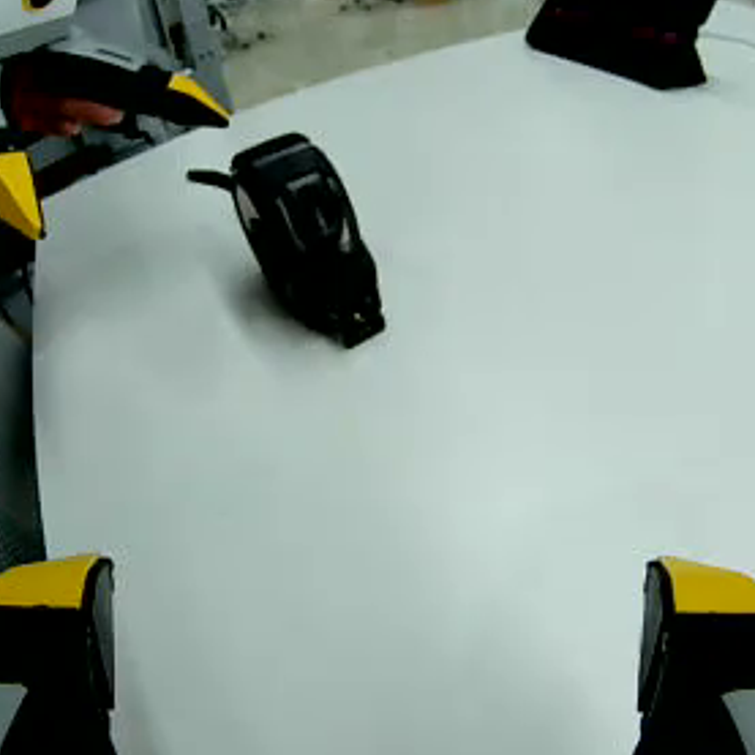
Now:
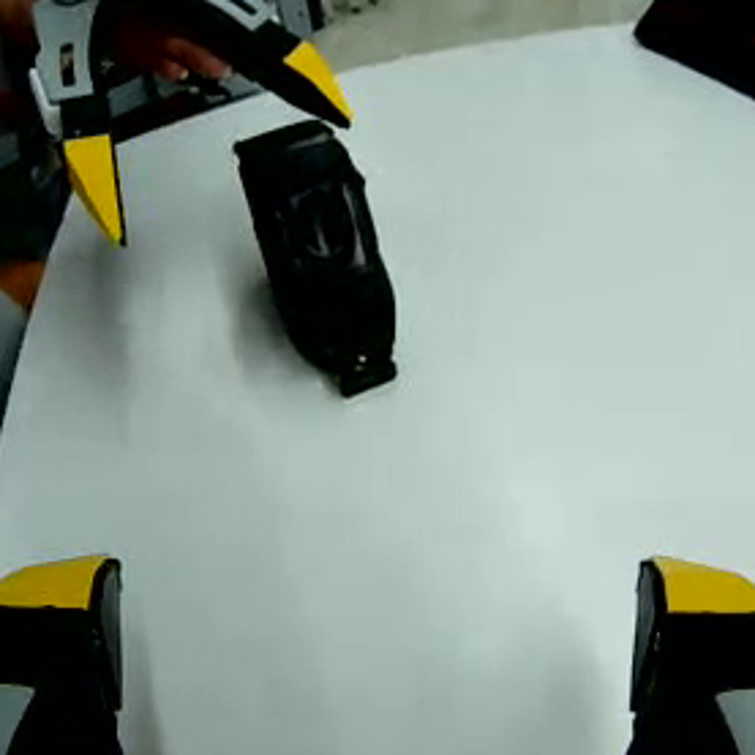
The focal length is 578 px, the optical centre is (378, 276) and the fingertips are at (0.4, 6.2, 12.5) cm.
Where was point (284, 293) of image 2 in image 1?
[281, 277]
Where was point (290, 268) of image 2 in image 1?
[291, 250]
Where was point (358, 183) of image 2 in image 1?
[336, 179]
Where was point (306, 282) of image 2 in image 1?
[306, 259]
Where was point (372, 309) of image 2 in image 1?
[361, 276]
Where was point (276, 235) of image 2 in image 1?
[277, 220]
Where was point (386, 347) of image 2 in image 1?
[376, 306]
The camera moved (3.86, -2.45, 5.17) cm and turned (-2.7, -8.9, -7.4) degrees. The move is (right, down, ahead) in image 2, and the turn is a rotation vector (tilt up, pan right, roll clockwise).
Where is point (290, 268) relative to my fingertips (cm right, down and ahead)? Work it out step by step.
In image 1: (291, 250)
Lens distortion: small
Corrected for the turn = (291, 250) rotated by (2.7, 8.9, 7.4) degrees = (387, 218)
Shift in x = 387 - 290 = 97 px
Pixels from centre = 387 - 378 = 9 px
Depth = (focal length × move right - pixels from centre × move ahead) / shift = (578 × 3.86 - 9 × 5.17) / 97 = (2231.08 - 46.53) / 97 = 2184.55 / 97 = 22.5 cm
Right of the camera = (x - centre x) × depth / focal length = (290 - 378) × 22.5 / 578 = -3.4 cm
Down from the camera = (y - centre y) × depth / focal length = (268 - 276) × 22.5 / 578 = -0.3 cm
Offset = (right, down, depth) - fingertips = (-3.4, -0.3, 22.5) - (0.4, 6.2, 12.5) = (-3.8, -6.5, 10.0) cm
Would the fingertips close on that exact spot? no
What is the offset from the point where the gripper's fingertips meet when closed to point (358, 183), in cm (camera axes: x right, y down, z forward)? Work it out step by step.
In image 1: (336, 179)
Lens distortion: small
Corrected for the turn = (336, 179) rotated by (2.7, 8.9, 7.4) degrees = (441, 152)
Shift in x = 441 - 358 = 83 px
Pixels from centre = 441 - 378 = 63 px
Depth = (focal length × move right - pixels from centre × move ahead) / shift = (578 × 3.86 - 63 × 5.17) / 83 = (2231.08 - 325.71) / 83 = 1905.37 / 83 = 23.0 cm
Right of the camera = (x - centre x) × depth / focal length = (358 - 378) × 23.0 / 578 = -0.8 cm
Down from the camera = (y - centre y) × depth / focal length = (183 - 276) × 23.0 / 578 = -3.7 cm
Offset = (right, down, depth) - fingertips = (-0.8, -3.7, 23.0) - (0.4, 6.2, 12.5) = (-1.2, -9.9, 10.5) cm
Would the fingertips close on that exact spot? no
